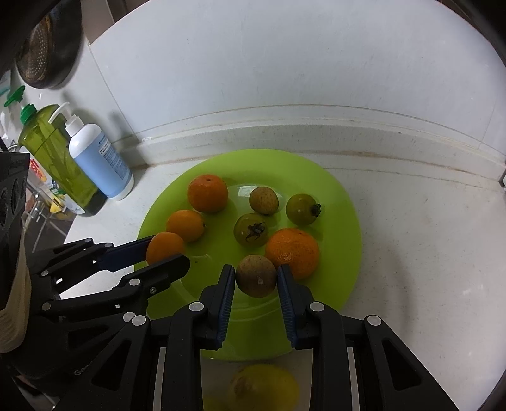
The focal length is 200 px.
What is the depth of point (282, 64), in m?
0.160
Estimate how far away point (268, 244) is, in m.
0.144
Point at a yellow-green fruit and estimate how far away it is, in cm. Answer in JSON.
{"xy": [264, 201], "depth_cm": 17.6}
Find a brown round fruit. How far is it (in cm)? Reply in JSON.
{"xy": [255, 273], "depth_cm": 11.5}
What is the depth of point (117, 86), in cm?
18.0
